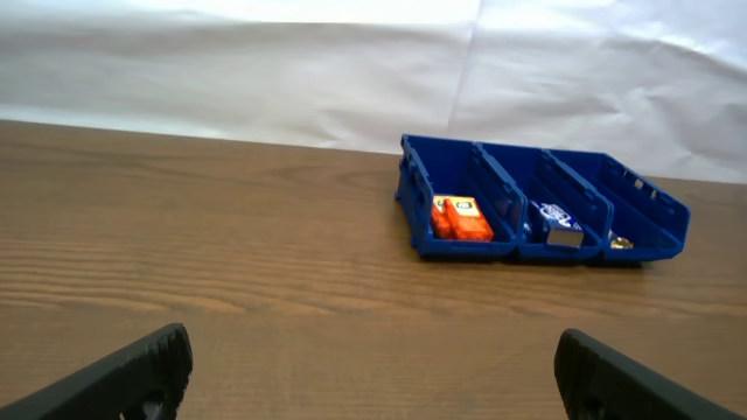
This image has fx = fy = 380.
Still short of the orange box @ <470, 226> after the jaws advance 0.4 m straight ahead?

Nope.

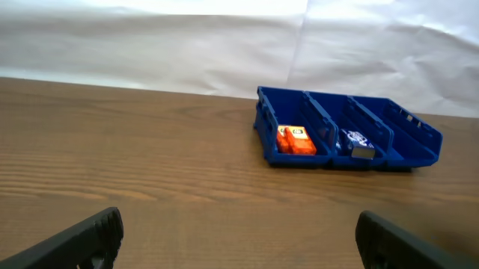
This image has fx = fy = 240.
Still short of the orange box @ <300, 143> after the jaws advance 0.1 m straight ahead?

Yep.

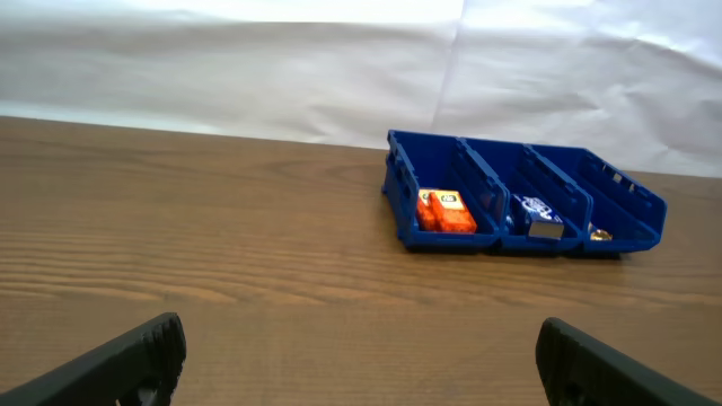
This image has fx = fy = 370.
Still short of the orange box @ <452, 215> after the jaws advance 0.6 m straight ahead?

Nope.

